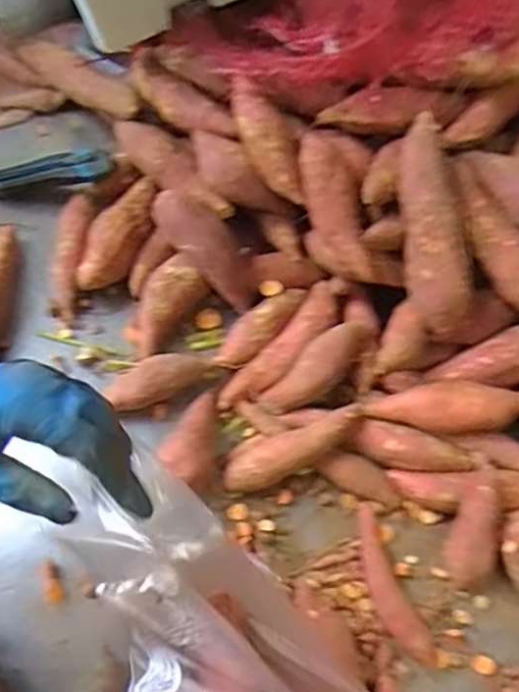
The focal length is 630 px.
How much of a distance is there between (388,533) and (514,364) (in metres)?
0.185

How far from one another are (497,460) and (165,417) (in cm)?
30.0

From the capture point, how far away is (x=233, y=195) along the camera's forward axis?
0.614 metres

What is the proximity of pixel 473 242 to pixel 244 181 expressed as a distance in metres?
0.214

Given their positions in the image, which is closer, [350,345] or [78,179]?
[350,345]

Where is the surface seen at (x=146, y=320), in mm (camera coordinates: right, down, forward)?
(-111, -25, 618)

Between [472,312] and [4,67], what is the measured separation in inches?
22.30

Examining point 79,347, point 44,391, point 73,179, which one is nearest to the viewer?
point 44,391

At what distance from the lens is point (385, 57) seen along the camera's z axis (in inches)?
22.06

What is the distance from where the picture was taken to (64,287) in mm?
621

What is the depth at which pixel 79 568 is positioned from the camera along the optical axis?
0.513m

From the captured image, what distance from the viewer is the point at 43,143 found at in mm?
731

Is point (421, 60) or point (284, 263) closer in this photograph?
point (421, 60)

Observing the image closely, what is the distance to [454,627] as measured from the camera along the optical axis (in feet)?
1.698

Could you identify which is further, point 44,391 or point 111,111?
point 111,111

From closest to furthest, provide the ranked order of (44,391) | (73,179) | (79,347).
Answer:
(44,391), (79,347), (73,179)

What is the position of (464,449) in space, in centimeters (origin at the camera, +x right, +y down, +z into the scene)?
(18.0, 9.1, 55.7)

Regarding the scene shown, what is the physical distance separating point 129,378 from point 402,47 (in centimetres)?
37.8

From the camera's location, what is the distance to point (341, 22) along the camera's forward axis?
58.4 cm

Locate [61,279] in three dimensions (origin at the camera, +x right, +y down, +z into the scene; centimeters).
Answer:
(-19.6, -6.6, 62.2)

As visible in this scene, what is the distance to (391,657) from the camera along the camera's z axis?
0.496 metres

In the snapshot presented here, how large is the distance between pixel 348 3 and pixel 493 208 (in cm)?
22.4

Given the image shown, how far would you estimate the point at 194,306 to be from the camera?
620 mm
